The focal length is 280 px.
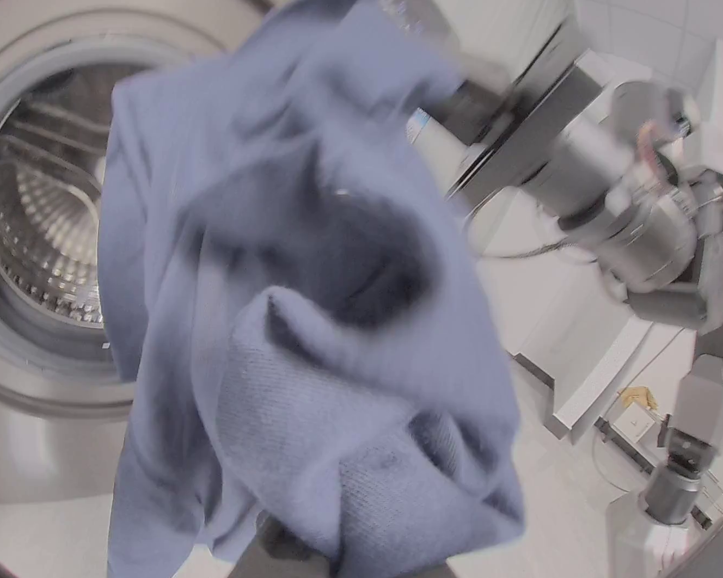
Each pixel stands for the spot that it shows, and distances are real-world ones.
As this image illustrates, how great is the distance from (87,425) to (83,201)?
0.351 meters

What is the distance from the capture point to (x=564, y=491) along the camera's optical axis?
2.993 feet

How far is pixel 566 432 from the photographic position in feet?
4.399

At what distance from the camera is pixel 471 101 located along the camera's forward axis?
106 millimetres

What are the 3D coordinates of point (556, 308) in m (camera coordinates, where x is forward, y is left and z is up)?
(2.092, -1.610, -0.147)

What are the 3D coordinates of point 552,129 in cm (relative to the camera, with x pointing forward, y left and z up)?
(9.3, -7.7, 6.4)

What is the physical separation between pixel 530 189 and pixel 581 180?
24 millimetres

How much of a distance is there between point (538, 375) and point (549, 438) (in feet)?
3.400

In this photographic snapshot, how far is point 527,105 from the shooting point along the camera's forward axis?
9.3cm

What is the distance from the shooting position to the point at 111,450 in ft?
0.858

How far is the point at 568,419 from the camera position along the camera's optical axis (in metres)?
1.350

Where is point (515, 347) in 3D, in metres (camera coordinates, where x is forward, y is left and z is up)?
(2.189, -1.295, -0.474)

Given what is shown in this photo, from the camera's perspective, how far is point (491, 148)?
0.117 metres

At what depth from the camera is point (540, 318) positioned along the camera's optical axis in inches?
85.07

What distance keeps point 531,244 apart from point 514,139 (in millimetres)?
2409

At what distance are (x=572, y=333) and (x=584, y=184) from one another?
2567mm

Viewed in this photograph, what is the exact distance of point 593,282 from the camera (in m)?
1.900
